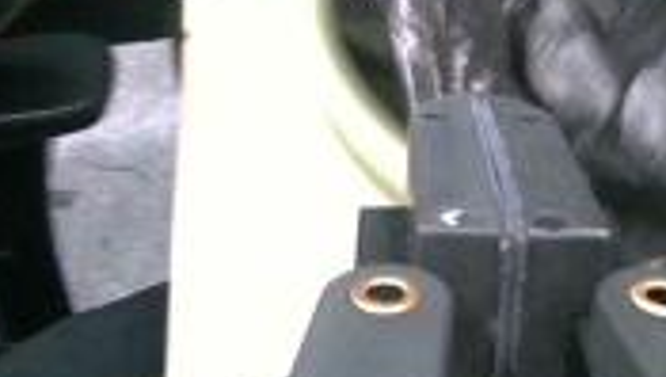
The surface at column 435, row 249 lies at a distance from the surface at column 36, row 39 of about 0.514 meters.
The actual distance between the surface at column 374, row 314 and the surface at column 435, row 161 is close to 0.028 meters.
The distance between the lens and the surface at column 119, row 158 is 1.557 meters.
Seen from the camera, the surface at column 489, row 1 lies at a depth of 0.170 meters.
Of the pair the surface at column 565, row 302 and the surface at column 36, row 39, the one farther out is the surface at column 36, row 39.
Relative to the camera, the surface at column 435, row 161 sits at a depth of 0.093 meters.
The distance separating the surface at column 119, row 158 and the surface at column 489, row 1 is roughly 1.451 meters.
